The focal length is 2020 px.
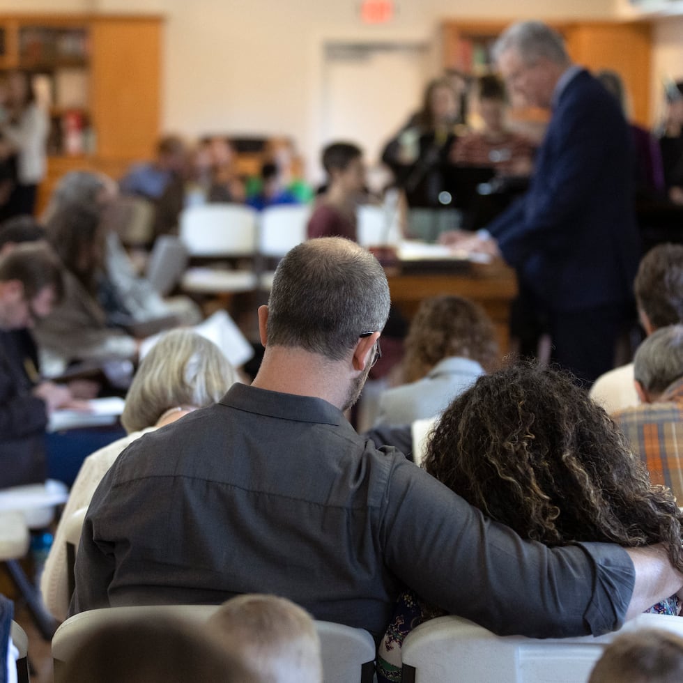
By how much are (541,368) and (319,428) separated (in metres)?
0.39

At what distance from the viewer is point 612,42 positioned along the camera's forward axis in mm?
19922

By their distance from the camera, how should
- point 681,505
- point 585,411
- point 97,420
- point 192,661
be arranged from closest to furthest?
point 192,661 → point 585,411 → point 681,505 → point 97,420

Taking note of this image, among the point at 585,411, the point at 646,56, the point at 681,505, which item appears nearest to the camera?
the point at 585,411

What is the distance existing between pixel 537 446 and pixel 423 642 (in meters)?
0.36

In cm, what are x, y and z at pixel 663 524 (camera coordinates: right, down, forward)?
(43, 24, 267)

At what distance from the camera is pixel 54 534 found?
22.1ft

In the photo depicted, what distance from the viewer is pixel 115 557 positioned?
9.18 feet

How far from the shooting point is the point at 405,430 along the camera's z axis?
4.35 metres

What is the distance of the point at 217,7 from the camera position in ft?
67.5

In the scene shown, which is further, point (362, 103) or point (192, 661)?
point (362, 103)

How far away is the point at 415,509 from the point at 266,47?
60.7 ft

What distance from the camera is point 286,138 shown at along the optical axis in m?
20.7

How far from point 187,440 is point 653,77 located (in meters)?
17.7

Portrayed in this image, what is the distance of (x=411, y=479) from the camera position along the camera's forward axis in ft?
8.39

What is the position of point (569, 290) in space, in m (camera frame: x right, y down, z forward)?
(0.78, -0.17, 6.91)

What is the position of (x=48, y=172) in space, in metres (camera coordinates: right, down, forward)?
(-2.97, -1.71, 20.42)

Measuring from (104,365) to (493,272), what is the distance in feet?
4.77

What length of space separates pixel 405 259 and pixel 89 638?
5.42 m

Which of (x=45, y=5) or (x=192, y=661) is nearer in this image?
(x=192, y=661)

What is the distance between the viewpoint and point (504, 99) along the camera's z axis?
39.3ft

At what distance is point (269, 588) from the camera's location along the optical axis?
2.60m

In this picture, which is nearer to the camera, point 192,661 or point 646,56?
point 192,661
